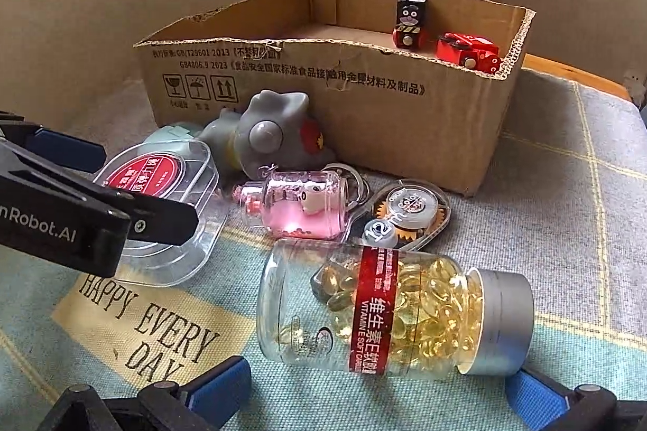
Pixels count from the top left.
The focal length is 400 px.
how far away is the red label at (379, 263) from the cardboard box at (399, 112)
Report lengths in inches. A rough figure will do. Somewhere around 4in.
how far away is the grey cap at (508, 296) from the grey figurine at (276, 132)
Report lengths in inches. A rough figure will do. Somewhere around 5in.
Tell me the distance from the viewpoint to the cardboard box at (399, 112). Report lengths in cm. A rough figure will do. About 19cm from the camera.
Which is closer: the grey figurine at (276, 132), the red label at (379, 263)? Closer: the red label
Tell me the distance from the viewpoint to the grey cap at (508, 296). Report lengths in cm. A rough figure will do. Looks like 12cm.
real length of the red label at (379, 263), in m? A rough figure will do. 0.04m.
